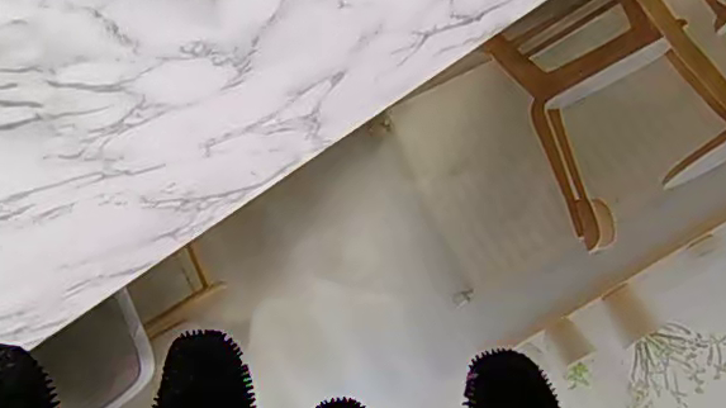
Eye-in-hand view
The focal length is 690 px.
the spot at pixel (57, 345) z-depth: 26.1 inches
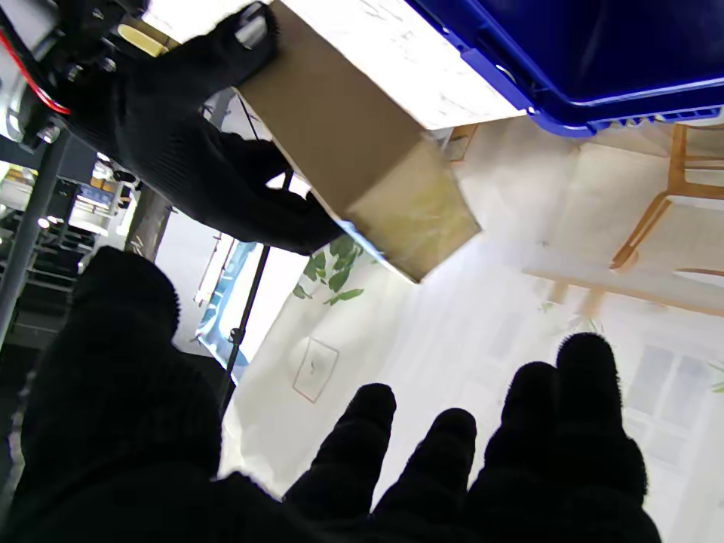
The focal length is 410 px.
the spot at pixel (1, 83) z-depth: 8.4 inches
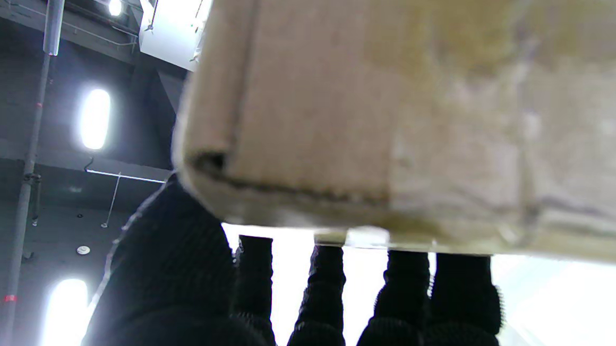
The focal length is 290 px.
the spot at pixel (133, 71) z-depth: 157.9 inches
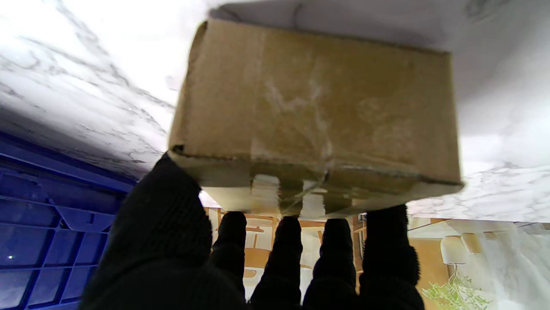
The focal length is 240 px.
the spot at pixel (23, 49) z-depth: 3.5 inches
